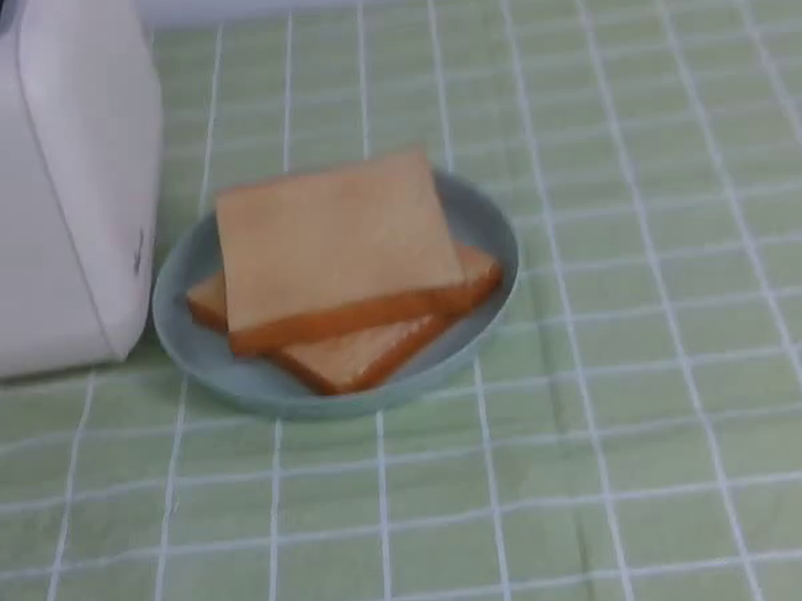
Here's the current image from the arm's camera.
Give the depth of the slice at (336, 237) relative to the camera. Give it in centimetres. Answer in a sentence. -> The distance from the camera to the slice at (336, 237) is 61.1 cm.
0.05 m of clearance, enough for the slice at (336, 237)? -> No
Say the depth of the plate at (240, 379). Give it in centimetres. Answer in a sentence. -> Along the camera's viewing axis, the plate at (240, 379) is 59.3 cm out.
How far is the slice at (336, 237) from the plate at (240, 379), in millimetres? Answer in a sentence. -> In the real scene, the slice at (336, 237) and the plate at (240, 379) are separated by 89 mm, point to point.
